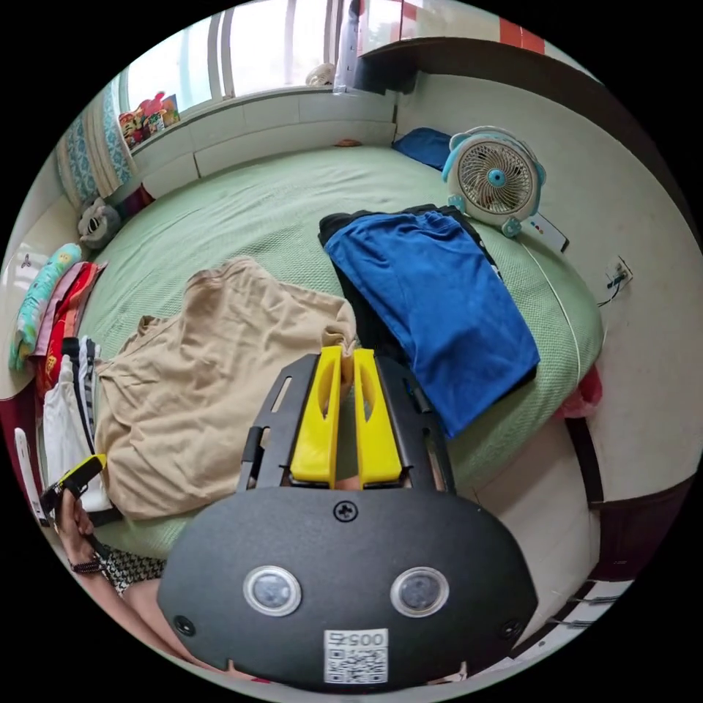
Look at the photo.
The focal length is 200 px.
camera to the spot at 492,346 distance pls 0.291 m.
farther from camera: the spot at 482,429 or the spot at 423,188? The spot at 423,188.
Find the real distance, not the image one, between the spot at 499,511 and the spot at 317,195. 1.633 m.
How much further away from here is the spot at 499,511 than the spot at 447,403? 0.452 m.
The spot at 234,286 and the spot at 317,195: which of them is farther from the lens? The spot at 317,195.
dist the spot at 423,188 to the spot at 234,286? 0.844 m.
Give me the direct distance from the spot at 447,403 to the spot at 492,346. 0.137 m.
